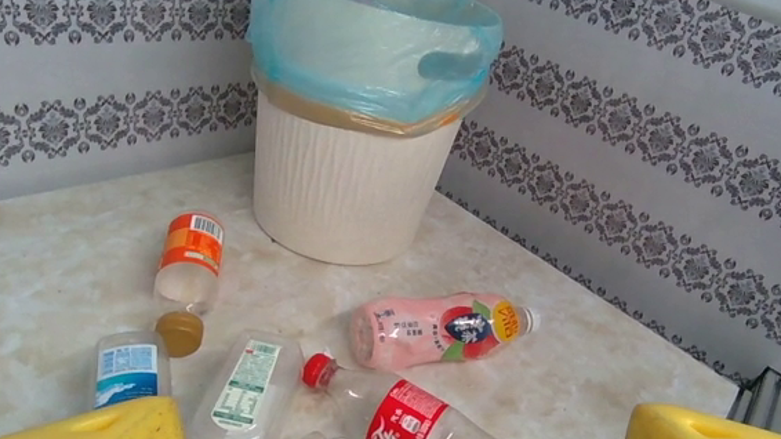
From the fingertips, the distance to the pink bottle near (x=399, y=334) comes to 0.409m.
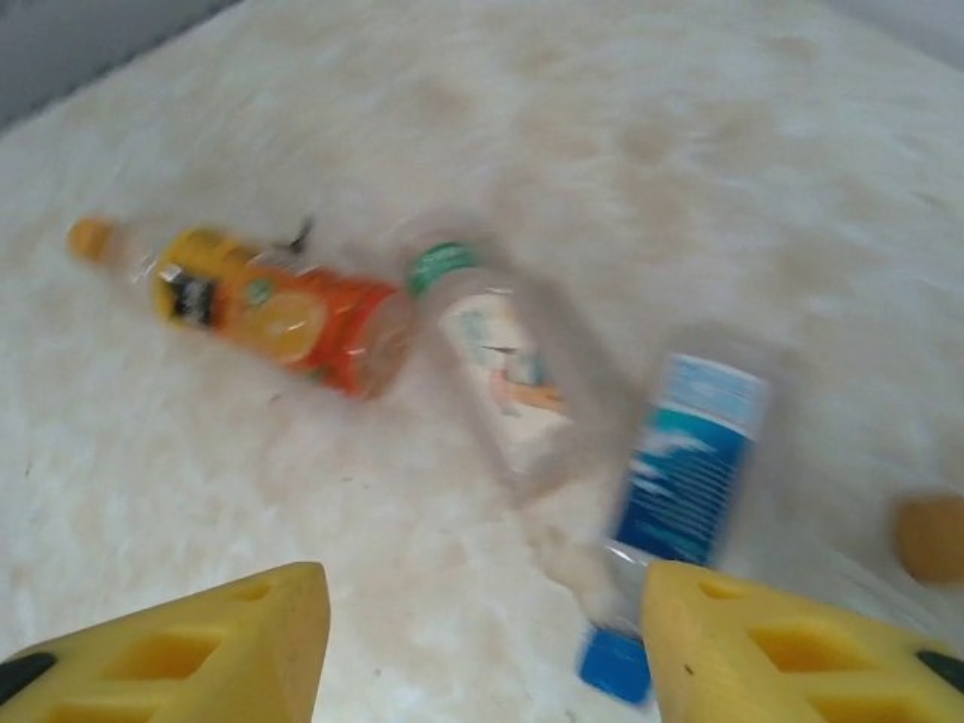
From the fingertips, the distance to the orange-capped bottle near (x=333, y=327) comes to 0.209m.
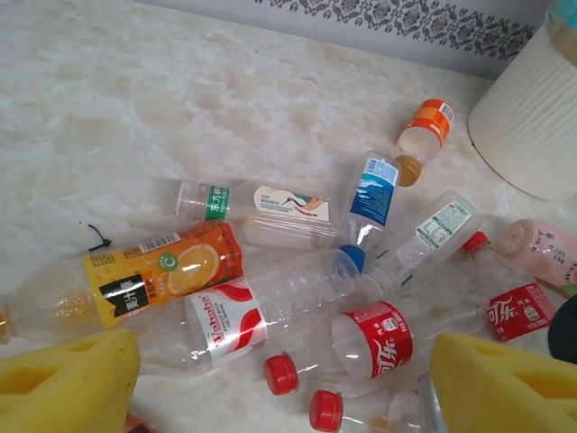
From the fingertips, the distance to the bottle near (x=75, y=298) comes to 0.228m.
